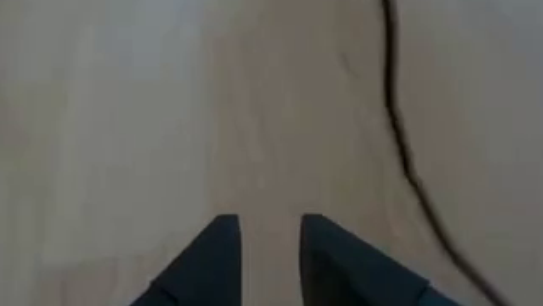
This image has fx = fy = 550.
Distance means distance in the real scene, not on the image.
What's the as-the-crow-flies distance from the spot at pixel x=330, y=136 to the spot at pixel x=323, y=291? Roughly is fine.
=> 7 cm.
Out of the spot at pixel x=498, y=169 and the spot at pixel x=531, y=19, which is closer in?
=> The spot at pixel x=498, y=169.
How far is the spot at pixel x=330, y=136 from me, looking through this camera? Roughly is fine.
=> 15 cm.
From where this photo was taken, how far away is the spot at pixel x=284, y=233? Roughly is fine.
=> 14 cm.
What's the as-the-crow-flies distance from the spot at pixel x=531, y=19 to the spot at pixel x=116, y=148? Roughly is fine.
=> 13 cm.
